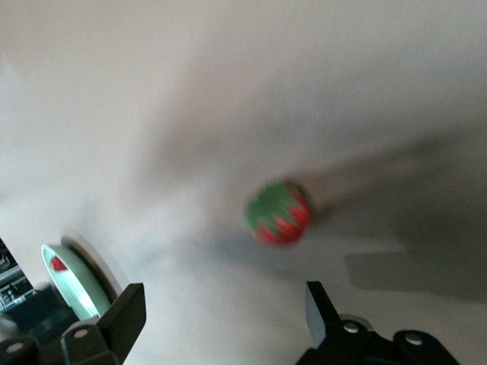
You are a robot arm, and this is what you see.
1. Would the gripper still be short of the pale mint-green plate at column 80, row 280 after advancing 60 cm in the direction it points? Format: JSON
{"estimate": false}
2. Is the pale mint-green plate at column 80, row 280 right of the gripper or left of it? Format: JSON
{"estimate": "left"}
